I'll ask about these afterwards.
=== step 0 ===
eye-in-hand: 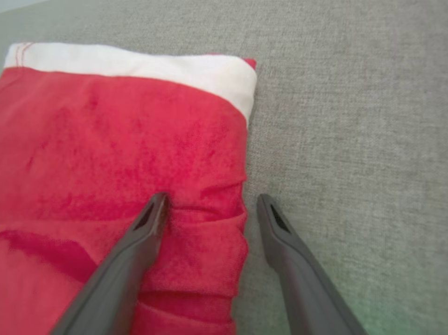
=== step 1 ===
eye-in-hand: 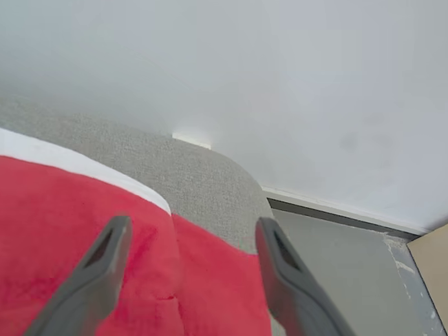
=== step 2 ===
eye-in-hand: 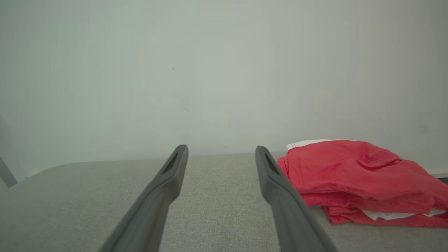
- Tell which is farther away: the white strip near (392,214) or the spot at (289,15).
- The spot at (289,15)
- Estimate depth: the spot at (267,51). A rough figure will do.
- 529 mm
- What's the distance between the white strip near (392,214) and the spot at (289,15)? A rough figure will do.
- 508 mm
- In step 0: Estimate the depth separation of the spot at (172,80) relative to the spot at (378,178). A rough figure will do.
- 21 mm
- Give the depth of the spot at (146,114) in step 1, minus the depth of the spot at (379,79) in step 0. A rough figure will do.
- 448 mm
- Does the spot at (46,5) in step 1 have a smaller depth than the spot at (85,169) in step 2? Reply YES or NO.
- YES
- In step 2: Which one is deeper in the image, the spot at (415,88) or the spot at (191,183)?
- The spot at (415,88)
